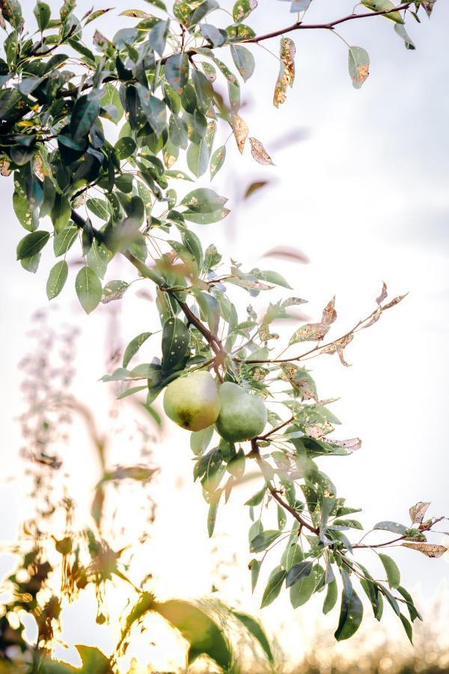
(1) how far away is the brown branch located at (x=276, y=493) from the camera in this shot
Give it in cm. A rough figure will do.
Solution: Roughly 109 cm from the viewpoint.
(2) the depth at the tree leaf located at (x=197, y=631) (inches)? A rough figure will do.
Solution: It's 28 in away.
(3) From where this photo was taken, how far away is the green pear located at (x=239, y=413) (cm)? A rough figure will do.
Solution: Maybe 95 cm.
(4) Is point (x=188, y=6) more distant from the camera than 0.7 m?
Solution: Yes
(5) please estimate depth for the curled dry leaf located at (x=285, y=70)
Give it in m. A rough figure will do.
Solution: The depth is 1.00 m.
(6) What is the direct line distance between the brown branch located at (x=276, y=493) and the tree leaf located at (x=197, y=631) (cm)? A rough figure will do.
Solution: I'd say 39 cm.
